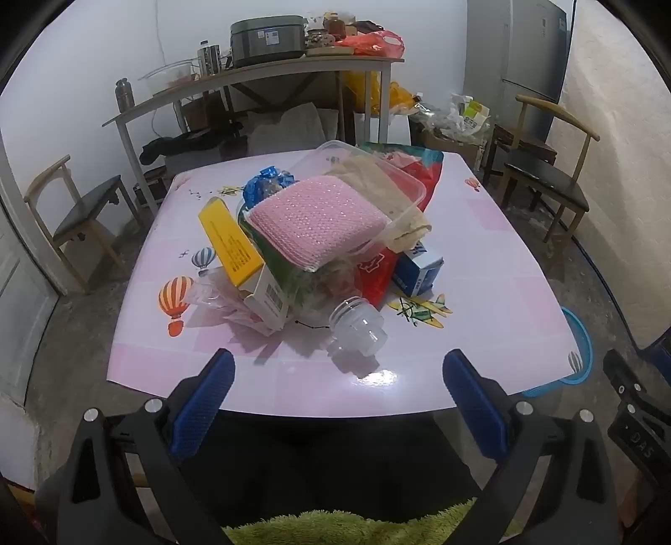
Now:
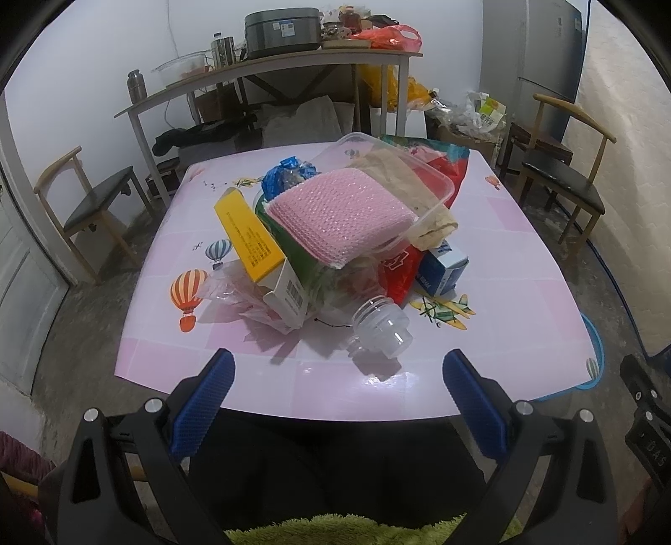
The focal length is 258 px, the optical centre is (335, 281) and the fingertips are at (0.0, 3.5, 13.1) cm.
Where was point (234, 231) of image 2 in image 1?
[217, 238]
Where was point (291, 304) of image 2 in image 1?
[271, 307]
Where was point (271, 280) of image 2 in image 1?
[251, 284]
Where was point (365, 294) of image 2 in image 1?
[341, 296]
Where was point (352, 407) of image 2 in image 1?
[333, 404]
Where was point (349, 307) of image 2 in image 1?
[327, 309]
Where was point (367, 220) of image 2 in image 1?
[340, 225]
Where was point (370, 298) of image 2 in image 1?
[345, 299]
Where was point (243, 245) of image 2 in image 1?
[225, 252]
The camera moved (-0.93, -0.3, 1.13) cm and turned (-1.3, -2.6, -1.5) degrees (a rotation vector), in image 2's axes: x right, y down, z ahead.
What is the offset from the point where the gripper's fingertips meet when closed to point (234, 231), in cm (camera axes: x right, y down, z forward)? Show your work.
In image 1: (217, 238)
Lens distortion: small
Corrected for the turn = (217, 238) rotated by (1.3, 2.6, 1.5) degrees = (232, 230)
Shift in x = 232 - 234 = -2 px, too small to triangulate
Estimated depth ≈ 20.4 cm
Right of the camera ≈ -8.6 cm
Down from the camera ≈ -4.3 cm
From the fingertips = (right, down, depth) - fingertips = (-8.6, -4.3, 20.4) - (0.0, 3.5, 13.1) = (-8.6, -7.8, 7.3) cm
Is that point where the fingertips would close? no
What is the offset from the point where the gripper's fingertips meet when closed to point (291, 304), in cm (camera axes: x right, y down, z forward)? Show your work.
In image 1: (271, 307)
Lens distortion: small
Corrected for the turn = (271, 307) rotated by (1.3, 2.6, 1.5) degrees = (283, 299)
Shift in x = 283 - 291 = -8 px, too small to triangulate
Estimated depth ≈ 19.5 cm
Right of the camera = (x - centre x) × depth / focal length = (291 - 335) × 19.5 / 258 = -3.3 cm
Down from the camera = (y - centre y) × depth / focal length = (304 - 281) × 19.5 / 258 = 1.7 cm
From the fingertips = (right, down, depth) - fingertips = (-3.3, 1.7, 19.5) - (0.0, 3.5, 13.1) = (-3.3, -1.8, 6.4) cm
Is that point where the fingertips would close? no
